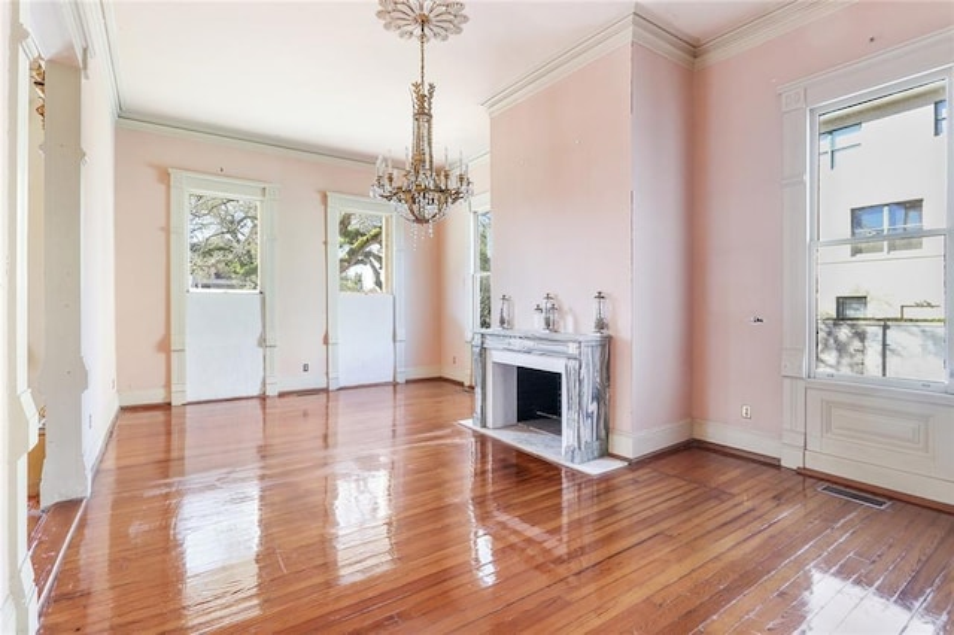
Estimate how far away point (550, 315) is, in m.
4.312
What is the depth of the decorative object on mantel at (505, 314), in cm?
487.9
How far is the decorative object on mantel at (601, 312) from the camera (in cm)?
388.1
